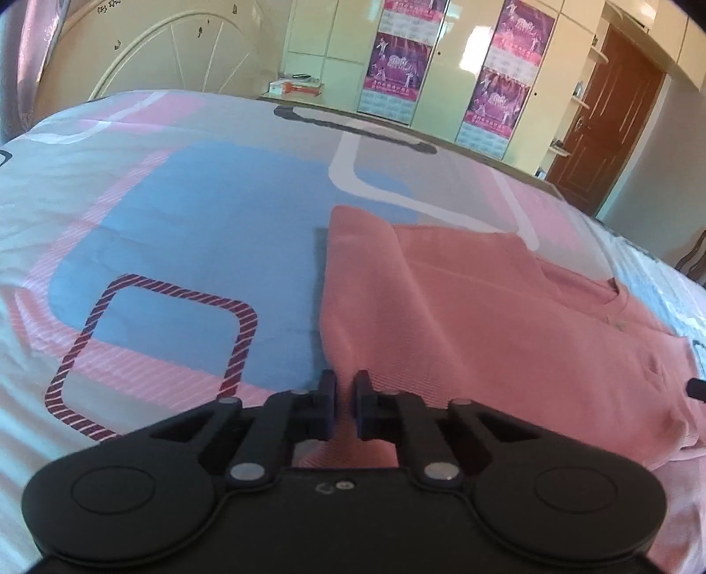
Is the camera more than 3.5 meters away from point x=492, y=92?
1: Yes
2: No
2
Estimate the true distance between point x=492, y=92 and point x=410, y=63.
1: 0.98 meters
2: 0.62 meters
2
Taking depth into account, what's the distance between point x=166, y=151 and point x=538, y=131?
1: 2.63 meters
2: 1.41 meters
1
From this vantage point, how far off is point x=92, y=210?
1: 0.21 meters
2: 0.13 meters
1
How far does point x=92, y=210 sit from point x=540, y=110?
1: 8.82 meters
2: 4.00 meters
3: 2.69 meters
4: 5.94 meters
3
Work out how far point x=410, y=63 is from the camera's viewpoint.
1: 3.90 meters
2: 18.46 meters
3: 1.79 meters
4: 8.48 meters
3
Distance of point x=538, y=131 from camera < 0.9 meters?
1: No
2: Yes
1
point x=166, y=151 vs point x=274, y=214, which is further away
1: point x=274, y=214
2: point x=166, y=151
2
